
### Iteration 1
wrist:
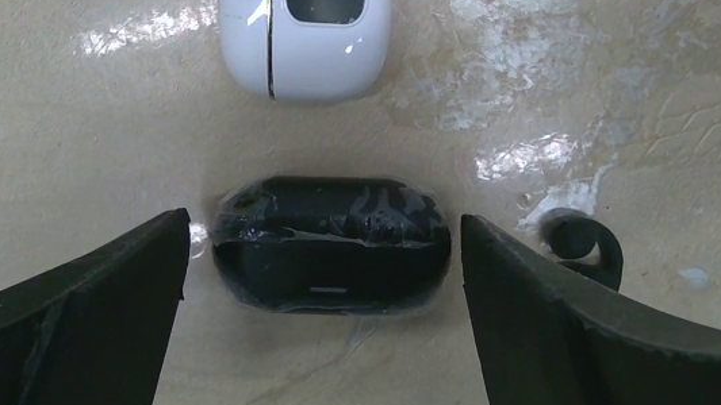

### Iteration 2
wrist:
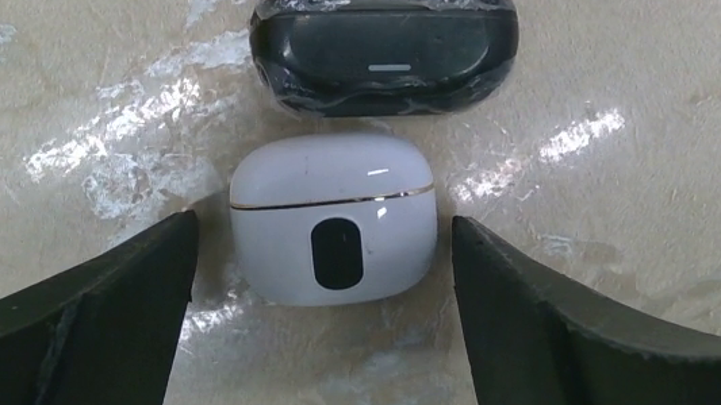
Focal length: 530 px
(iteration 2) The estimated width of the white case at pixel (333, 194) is 5.2 centimetres.
